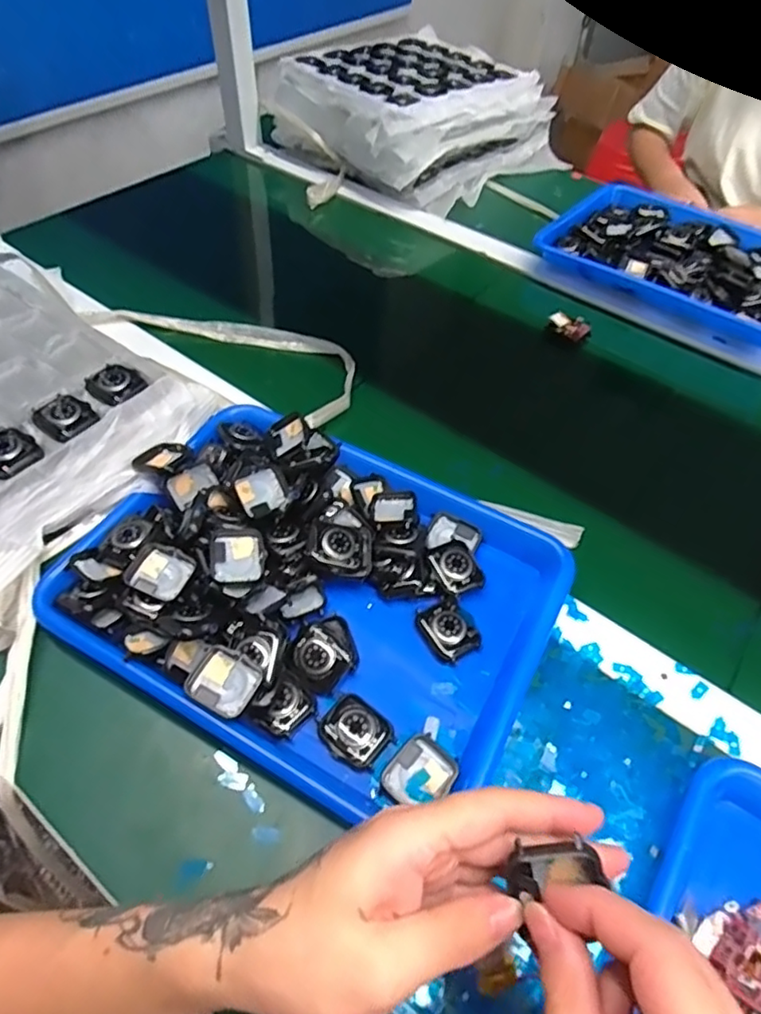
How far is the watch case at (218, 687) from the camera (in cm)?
37.8
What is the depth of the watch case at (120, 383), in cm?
49.2
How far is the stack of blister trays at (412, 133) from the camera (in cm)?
90.6
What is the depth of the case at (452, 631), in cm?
43.5
